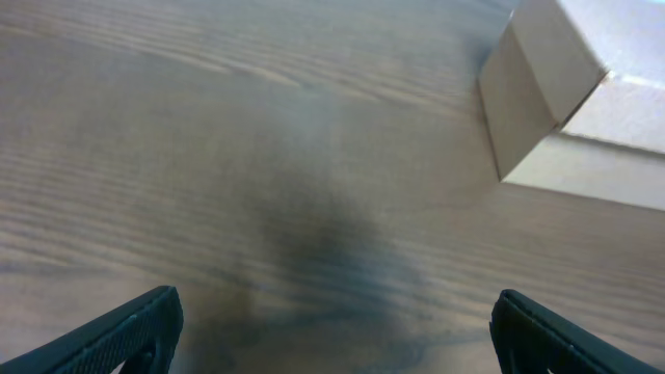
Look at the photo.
* **camera-to-point at (452,153) distance:** 27.5 cm
* **camera-to-point at (547,249) distance:** 23.8 cm
* **camera-to-point at (233,207) distance:** 21.9 cm
